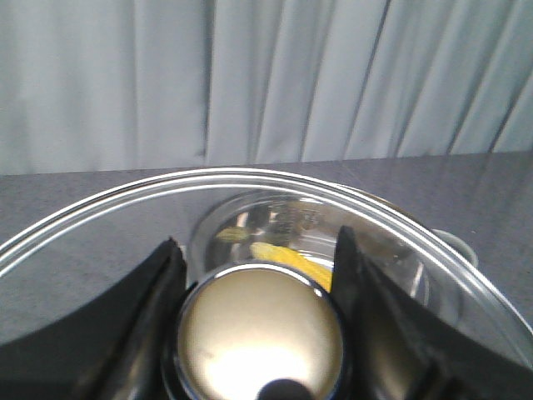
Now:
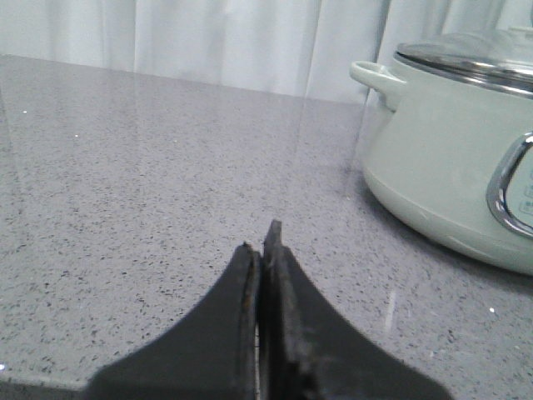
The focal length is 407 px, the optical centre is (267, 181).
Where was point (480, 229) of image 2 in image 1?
out of view
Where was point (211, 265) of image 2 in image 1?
out of view
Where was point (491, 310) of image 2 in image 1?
out of view
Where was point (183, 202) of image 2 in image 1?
out of view
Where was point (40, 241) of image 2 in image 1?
out of view
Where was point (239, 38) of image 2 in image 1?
[42, 122]
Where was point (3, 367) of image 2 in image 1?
out of view
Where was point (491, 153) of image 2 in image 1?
out of view
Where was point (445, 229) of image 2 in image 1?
out of view
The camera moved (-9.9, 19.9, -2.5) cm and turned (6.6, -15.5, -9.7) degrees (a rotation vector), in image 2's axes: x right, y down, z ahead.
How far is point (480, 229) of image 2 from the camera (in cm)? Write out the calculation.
Same point in image 1: out of view, so can't triangulate
Estimated depth: about 28.6 cm
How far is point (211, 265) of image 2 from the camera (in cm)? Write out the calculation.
Same point in image 1: out of view, so can't triangulate
Estimated depth: about 27.2 cm
